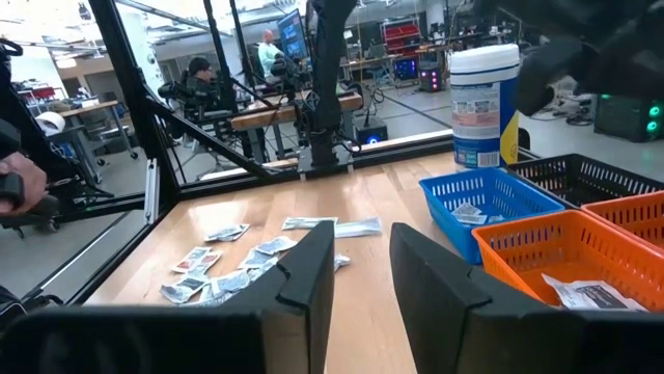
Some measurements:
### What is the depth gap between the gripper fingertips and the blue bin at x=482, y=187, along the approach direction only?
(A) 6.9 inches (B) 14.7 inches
(B) 14.7 inches

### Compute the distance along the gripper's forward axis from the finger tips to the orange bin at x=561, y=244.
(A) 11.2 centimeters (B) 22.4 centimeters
(B) 22.4 centimeters

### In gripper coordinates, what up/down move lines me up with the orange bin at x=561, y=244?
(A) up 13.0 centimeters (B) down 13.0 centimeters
(B) down 13.0 centimeters

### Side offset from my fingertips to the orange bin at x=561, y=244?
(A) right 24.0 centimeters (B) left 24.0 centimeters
(A) right 24.0 centimeters

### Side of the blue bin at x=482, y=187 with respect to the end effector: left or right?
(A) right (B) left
(A) right

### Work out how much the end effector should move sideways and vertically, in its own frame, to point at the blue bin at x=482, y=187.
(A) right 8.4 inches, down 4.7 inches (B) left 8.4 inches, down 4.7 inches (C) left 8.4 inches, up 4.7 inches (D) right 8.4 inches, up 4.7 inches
(A) right 8.4 inches, down 4.7 inches

